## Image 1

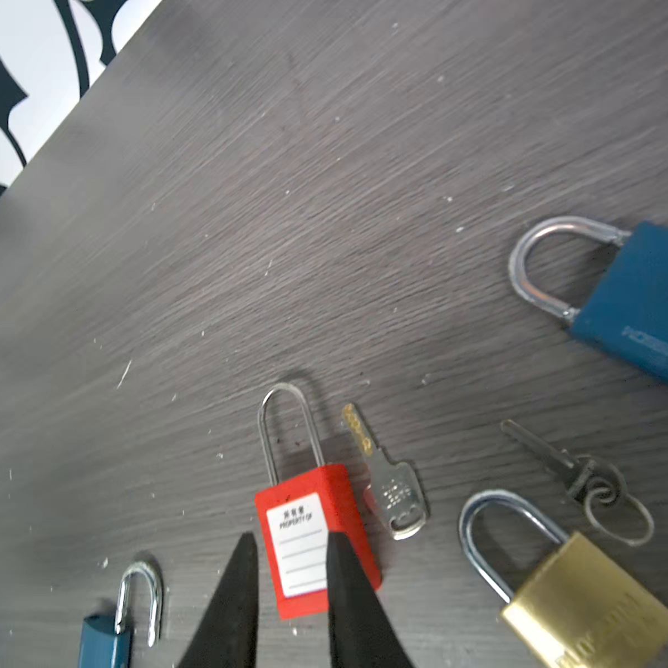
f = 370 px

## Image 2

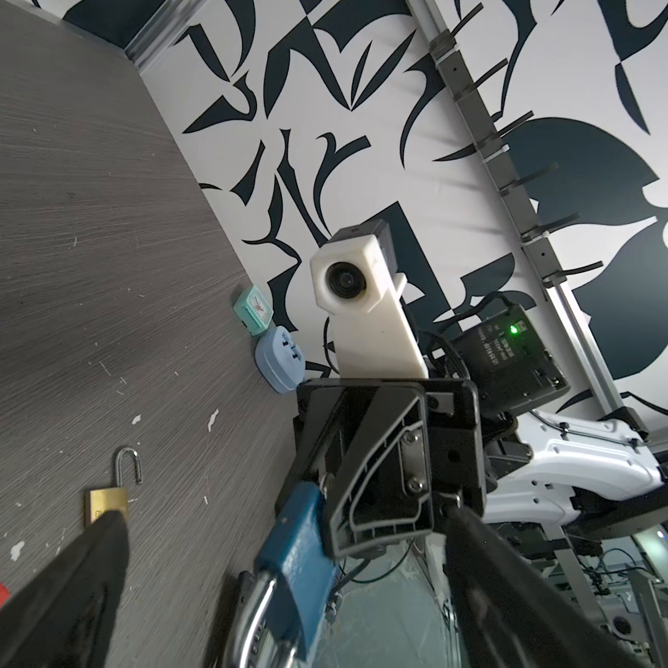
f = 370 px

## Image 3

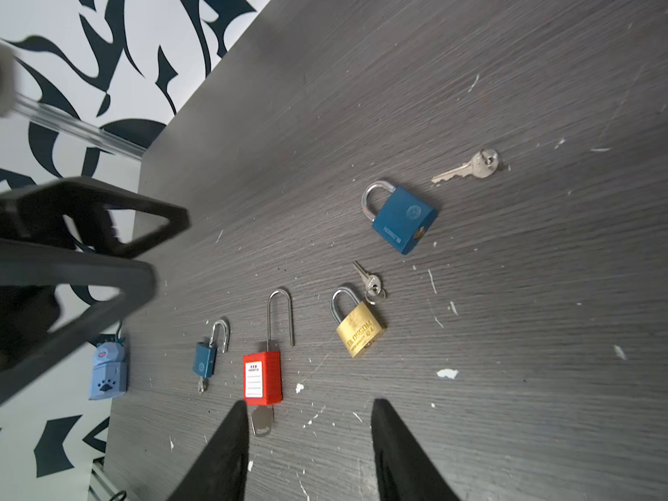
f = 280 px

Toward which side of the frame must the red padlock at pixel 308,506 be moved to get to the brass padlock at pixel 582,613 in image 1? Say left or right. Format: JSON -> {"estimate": "right"}
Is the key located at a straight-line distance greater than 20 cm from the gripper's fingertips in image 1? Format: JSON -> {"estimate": false}
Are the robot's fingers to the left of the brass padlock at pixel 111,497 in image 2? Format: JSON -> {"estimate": false}
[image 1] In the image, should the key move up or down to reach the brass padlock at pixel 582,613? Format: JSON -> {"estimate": "down"}
